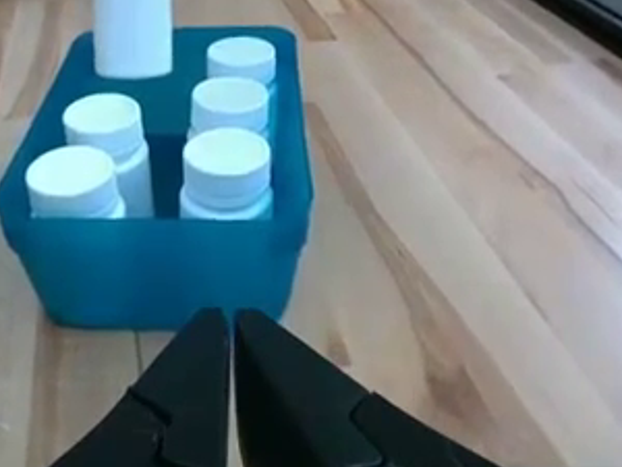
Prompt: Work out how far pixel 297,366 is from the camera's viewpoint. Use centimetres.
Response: Looks like 8.3 centimetres.

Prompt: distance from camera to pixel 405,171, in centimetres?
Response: It's roughly 40.3 centimetres from the lens.

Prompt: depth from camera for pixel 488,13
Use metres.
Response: It's roughly 0.595 metres from the lens.

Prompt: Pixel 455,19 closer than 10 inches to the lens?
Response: no

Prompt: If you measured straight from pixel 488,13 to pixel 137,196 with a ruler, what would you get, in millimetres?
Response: About 399 millimetres apart.

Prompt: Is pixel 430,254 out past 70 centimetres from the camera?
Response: no

